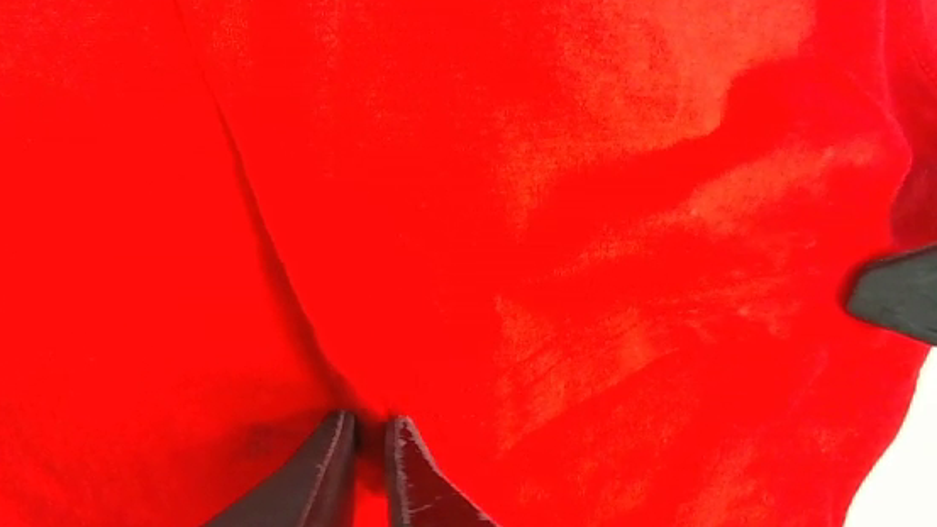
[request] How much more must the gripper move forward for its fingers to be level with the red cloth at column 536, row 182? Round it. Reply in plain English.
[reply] About 2 inches, forward only.
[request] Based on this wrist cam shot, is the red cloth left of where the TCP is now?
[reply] No
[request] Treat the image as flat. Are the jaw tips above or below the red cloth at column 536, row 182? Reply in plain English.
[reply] In the image, the jaw tips are below the red cloth at column 536, row 182.
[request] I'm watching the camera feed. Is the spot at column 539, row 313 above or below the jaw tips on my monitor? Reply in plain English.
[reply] The spot at column 539, row 313 appears above the jaw tips in the shot.
